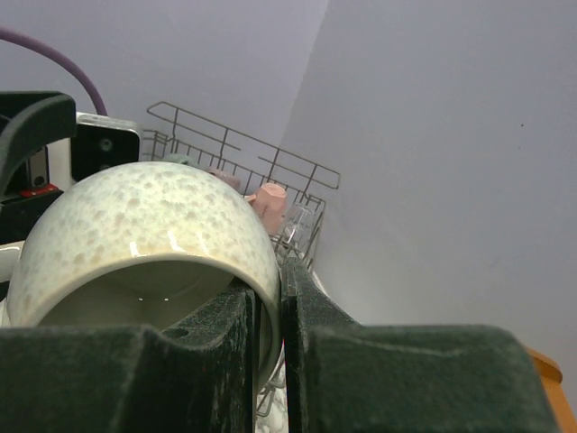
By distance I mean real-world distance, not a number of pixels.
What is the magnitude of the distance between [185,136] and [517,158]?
2.341ft

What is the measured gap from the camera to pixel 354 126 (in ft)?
2.489

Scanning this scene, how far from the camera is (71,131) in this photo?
0.631 ft

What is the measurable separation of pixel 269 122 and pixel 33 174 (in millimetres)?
804

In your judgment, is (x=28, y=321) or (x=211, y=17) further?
(x=211, y=17)

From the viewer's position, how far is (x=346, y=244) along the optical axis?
2.517 ft

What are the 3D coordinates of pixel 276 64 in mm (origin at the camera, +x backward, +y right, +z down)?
(-871, -34, -378)

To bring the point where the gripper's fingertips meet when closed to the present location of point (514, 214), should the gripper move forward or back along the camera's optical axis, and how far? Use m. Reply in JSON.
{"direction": "forward", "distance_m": 0.329}

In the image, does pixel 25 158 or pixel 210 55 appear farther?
pixel 210 55

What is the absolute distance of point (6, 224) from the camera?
18.7cm

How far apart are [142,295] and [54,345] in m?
0.132

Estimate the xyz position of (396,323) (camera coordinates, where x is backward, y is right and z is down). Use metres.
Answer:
(-0.642, 0.192, 0.191)

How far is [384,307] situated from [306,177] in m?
0.369

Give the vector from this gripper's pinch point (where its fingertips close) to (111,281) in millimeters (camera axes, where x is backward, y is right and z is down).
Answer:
(3, -67, 8)

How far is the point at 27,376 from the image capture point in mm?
31

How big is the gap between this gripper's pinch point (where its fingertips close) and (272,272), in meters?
0.027

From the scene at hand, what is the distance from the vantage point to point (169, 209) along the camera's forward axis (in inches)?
4.16

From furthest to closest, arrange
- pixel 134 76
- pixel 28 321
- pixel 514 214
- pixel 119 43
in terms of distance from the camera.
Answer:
pixel 134 76 → pixel 119 43 → pixel 514 214 → pixel 28 321

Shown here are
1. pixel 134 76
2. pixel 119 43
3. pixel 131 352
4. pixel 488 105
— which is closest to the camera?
pixel 131 352

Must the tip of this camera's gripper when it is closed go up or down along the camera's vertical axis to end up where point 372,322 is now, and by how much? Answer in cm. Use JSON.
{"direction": "down", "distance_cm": 18.5}

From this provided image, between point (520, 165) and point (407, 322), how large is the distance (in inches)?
12.31

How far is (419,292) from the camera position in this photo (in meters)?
0.603

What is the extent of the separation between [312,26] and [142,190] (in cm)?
87.7

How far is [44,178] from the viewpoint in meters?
0.206

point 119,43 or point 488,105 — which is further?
point 119,43

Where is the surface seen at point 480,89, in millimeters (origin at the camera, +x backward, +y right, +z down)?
(-525, 285, -192)

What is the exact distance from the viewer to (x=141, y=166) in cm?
11.9
